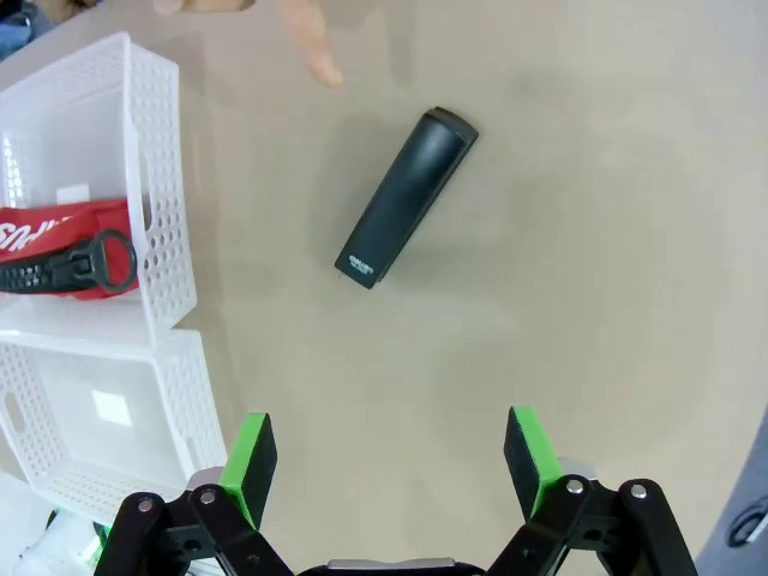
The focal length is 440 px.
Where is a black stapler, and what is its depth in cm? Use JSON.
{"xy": [407, 197], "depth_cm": 23.0}
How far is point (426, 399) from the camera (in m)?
0.322
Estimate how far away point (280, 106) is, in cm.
27.3
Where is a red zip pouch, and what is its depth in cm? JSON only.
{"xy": [49, 235], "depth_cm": 23.6}
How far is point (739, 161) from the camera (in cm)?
22.9
